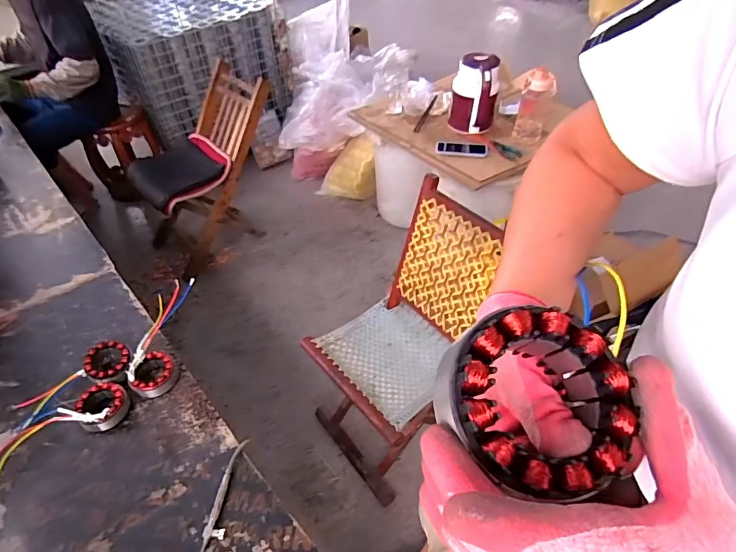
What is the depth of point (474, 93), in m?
1.439
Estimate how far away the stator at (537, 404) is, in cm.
20.7
